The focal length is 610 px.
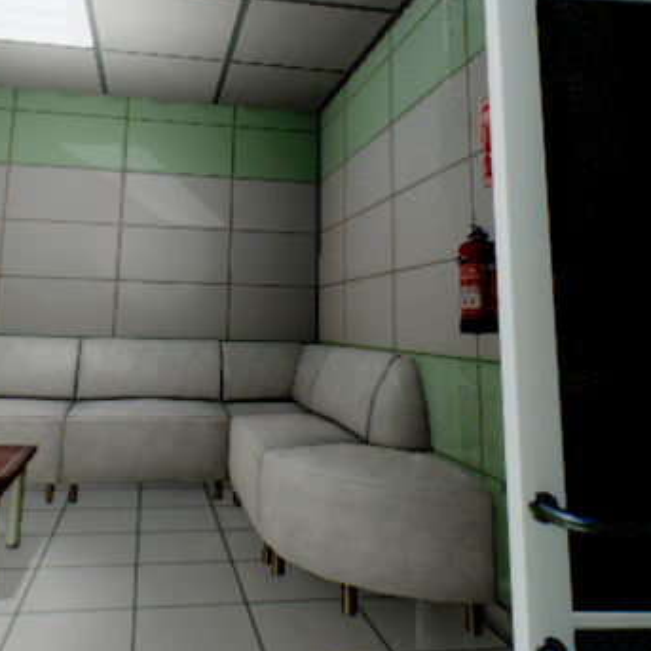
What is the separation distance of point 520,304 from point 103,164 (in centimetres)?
484

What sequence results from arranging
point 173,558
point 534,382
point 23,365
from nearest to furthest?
point 534,382 → point 173,558 → point 23,365

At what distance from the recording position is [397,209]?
3944 mm

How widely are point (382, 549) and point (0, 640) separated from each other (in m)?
1.58

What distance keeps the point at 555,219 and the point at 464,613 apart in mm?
2423

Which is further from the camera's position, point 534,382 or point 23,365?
point 23,365

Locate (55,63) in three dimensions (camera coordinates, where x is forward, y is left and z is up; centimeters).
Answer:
(437, 216, 209)

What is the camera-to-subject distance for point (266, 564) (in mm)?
3479

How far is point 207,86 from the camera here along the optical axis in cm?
492

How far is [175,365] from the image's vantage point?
5.11 meters

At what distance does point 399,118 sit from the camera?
3.89 m

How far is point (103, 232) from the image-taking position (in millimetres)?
5136

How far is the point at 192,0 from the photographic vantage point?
3.52 metres

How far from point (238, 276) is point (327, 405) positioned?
1.71 metres

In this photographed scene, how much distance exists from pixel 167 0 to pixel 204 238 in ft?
7.46

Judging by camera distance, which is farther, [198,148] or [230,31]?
[198,148]

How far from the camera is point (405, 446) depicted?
135 inches

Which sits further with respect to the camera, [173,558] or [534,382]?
[173,558]

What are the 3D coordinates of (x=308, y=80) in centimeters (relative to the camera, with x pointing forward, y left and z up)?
(486, 14, 207)

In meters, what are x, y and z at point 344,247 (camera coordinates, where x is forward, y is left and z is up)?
(4.99, -0.14, 0.66)

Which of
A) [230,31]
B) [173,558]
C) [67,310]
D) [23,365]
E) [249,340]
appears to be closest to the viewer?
[173,558]

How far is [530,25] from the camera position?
1.12 metres

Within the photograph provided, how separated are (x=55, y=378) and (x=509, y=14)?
458 centimetres
